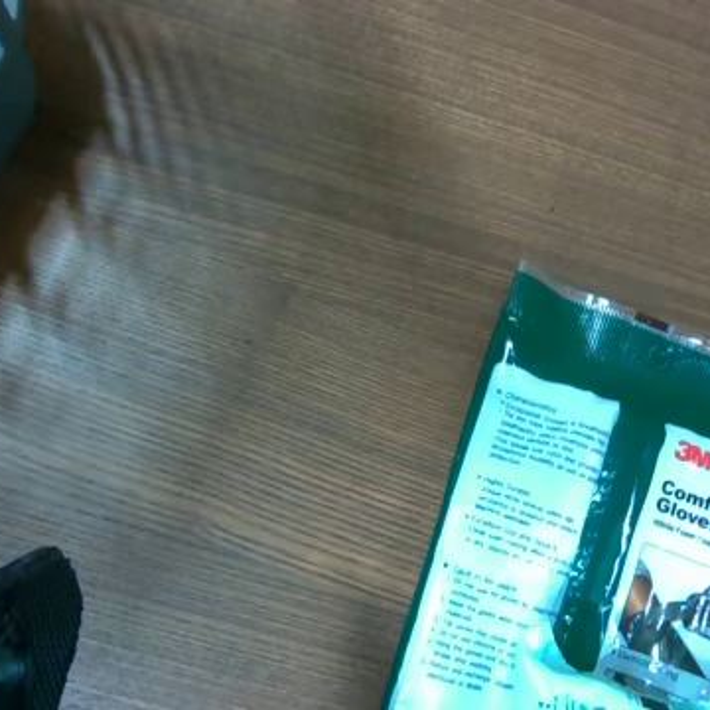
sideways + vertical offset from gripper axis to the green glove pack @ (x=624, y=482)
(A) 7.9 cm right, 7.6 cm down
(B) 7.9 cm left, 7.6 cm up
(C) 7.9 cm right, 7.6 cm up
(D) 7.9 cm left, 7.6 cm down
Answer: (A) 7.9 cm right, 7.6 cm down
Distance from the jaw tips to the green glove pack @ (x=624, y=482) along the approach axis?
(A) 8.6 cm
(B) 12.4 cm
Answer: (B) 12.4 cm
